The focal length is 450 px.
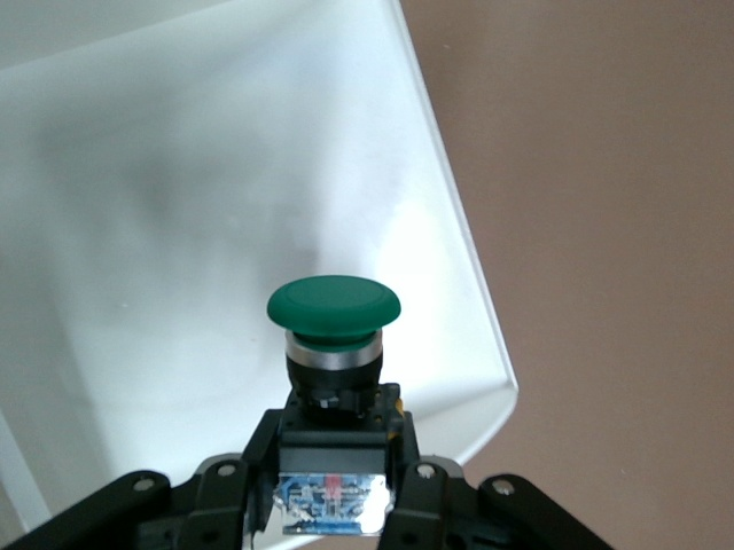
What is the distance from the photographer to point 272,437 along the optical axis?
0.453 feet

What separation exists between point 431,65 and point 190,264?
0.210 m

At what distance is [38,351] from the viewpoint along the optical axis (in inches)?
9.48

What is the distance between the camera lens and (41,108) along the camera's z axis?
0.744ft

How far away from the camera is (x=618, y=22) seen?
12.48 inches

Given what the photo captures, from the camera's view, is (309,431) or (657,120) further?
(657,120)

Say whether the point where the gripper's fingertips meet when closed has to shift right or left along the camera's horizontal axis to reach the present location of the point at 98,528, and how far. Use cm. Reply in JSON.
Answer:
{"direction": "left", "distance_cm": 4.8}

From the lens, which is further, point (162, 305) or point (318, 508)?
point (162, 305)

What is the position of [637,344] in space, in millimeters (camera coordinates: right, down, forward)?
(213, 54, 352)

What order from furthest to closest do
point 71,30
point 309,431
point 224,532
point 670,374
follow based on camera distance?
point 670,374 → point 71,30 → point 309,431 → point 224,532

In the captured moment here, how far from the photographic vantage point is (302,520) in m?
0.135

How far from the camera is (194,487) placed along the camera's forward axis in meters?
0.117

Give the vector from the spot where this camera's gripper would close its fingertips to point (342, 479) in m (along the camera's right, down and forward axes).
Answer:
(0.003, 0.001, -0.032)

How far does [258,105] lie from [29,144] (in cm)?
12.0

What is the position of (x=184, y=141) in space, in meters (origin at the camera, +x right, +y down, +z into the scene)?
(-0.100, -0.073, 0.238)

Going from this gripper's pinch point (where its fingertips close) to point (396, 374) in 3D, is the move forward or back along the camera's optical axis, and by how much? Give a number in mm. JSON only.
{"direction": "forward", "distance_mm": 101}

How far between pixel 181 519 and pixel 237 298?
0.156 meters

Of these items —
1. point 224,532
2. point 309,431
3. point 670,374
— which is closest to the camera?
point 224,532

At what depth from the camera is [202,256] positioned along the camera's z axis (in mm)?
246

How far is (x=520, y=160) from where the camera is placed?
324mm

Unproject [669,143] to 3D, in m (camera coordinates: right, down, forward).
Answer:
(0.226, -0.101, 0.333)

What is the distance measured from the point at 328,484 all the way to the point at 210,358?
0.479 feet

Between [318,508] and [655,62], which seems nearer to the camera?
[318,508]

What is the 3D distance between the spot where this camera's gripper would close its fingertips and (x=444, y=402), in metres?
0.122

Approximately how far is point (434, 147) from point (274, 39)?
10.4 cm

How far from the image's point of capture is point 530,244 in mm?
333

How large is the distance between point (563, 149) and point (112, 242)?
30.5 centimetres
